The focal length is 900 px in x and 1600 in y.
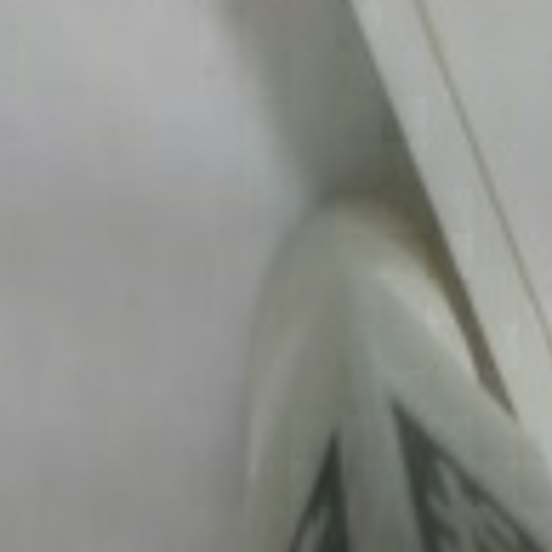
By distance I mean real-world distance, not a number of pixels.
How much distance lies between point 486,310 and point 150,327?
0.055 m

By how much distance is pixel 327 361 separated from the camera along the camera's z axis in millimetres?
103

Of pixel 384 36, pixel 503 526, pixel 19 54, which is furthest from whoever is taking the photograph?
pixel 19 54

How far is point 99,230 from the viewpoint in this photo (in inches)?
5.64

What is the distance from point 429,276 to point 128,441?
0.054 metres

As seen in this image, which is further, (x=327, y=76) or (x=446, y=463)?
(x=327, y=76)

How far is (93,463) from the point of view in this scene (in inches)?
5.85

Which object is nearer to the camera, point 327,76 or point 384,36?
point 384,36

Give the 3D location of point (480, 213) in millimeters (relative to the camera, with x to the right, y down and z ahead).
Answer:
(27, -5, 118)

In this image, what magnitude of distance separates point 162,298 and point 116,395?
12 mm

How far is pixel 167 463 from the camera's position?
0.149m

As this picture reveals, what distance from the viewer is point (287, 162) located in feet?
0.465

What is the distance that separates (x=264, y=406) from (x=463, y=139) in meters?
0.035

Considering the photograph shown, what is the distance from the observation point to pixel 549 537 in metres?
0.085

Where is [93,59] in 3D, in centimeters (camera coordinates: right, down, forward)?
(-2.7, -1.8, 13.9)

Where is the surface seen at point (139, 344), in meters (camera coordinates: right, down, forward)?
(-0.022, 0.006, 0.146)

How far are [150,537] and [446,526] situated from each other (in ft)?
0.267

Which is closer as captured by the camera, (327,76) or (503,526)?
(503,526)

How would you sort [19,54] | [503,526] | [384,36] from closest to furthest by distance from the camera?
[503,526], [384,36], [19,54]

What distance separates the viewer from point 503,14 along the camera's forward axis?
4.51 inches

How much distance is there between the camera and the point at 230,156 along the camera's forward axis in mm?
142

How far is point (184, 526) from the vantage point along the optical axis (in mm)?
150

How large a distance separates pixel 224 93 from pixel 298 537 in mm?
59
